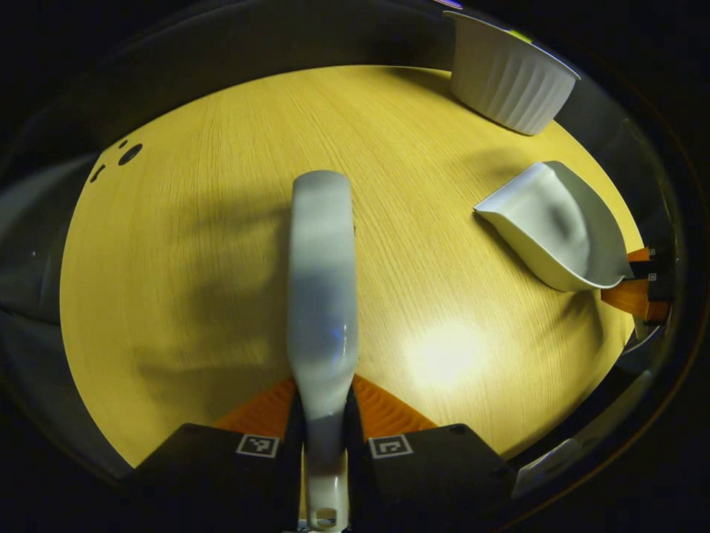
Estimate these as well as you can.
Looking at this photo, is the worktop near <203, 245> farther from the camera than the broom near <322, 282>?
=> yes
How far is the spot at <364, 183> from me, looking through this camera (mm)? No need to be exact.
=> 178
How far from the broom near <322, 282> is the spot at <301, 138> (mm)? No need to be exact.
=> 174
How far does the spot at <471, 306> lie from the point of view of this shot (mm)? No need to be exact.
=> 153
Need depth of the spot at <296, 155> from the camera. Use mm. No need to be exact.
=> 184
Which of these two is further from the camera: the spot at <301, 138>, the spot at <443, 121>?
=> spot at <443, 121>
